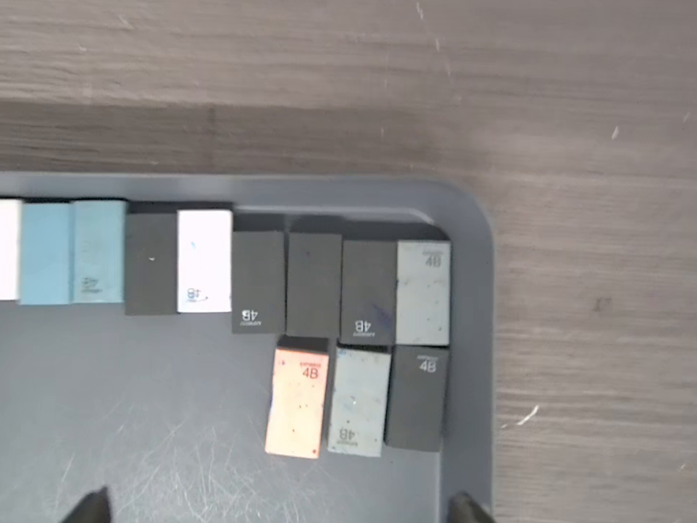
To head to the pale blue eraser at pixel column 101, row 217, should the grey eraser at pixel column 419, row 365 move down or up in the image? up
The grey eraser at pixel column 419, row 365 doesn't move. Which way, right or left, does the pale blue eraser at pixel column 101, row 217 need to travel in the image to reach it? right
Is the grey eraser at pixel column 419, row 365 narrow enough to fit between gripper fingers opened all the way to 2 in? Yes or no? yes
